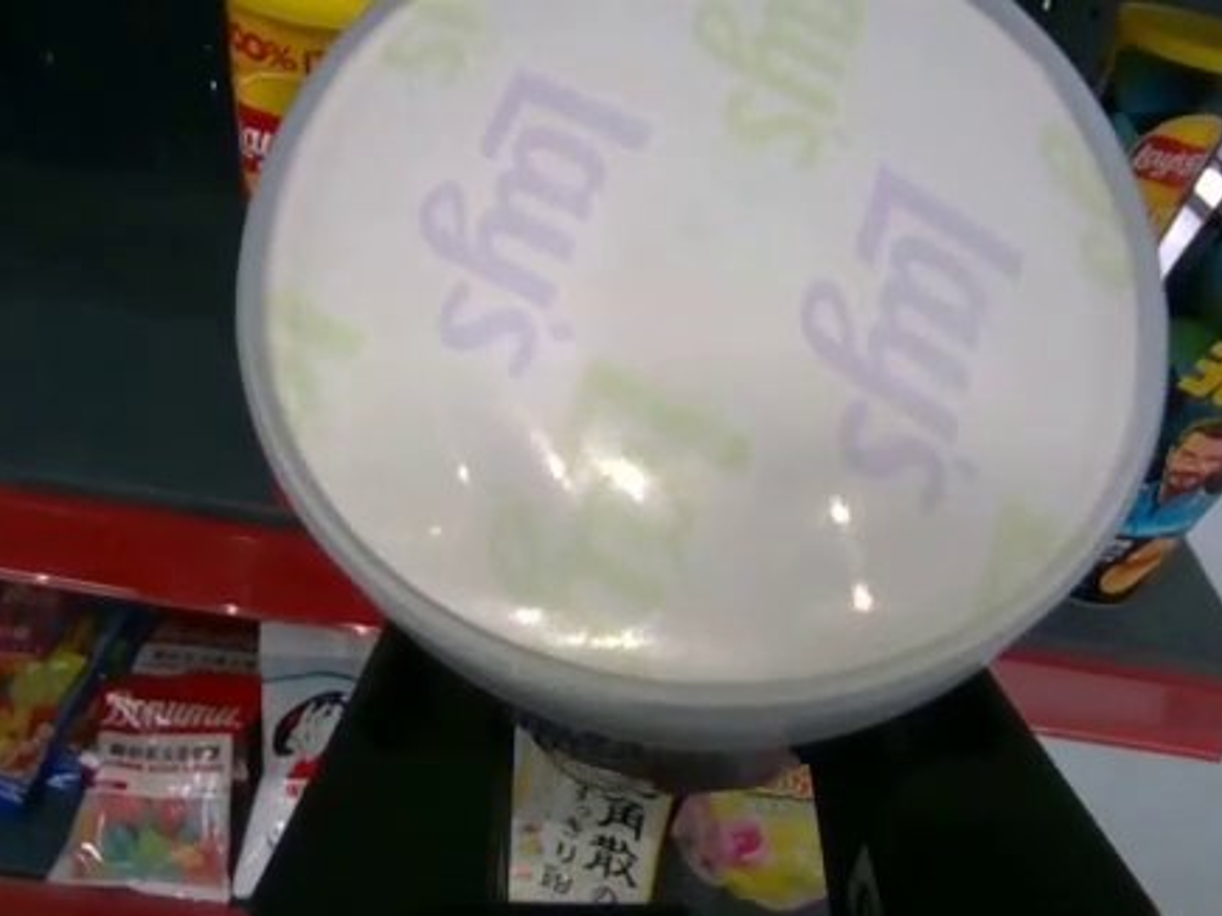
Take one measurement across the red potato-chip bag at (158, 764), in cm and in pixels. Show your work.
Actual span ~ 15.9 cm
Opposite edges: (139, 889), (172, 678)
Span in pixels = sqrt((172 - 139)**2 + (889 - 678)**2) = 214 px
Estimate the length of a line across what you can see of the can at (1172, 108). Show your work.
Actual span ~ 6.2 cm
Opposite edges: (1109, 65), (1220, 141)
Span in pixels = sqrt((1220 - 1109)**2 + (141 - 65)**2) = 135 px
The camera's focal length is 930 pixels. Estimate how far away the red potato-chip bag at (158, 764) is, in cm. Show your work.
Distance from the camera = focal length * actual span / span in pixels = 930 * 15.9 / 214 = 69.1 cm
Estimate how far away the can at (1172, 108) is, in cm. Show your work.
Distance from the camera = focal length * actual span / span in pixels = 930 * 6.2 / 135 = 42.7 cm
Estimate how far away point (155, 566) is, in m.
0.390
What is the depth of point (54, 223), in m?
0.548
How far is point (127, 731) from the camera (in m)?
0.728
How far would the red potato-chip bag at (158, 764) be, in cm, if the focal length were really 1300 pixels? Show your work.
Distance from the camera = focal length * actual span / span in pixels = 1300 * 15.9 / 214 = 96.6 cm
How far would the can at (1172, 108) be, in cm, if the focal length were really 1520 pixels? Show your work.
Distance from the camera = focal length * actual span / span in pixels = 1520 * 6.2 / 135 = 69.8 cm
